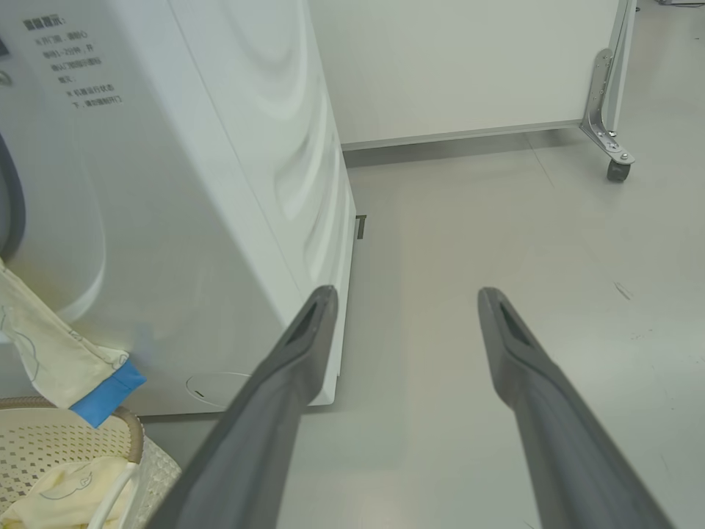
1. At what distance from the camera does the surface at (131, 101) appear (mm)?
Approximately 202 millimeters.
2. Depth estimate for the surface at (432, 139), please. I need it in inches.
Approximately 33.4 inches.
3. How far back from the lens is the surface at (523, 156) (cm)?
Approximately 84.6 centimeters.
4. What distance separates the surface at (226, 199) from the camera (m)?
Approximately 0.257 meters.
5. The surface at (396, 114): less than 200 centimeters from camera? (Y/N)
Y.
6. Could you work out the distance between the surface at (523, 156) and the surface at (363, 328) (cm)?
Approximately 60.4 centimeters.
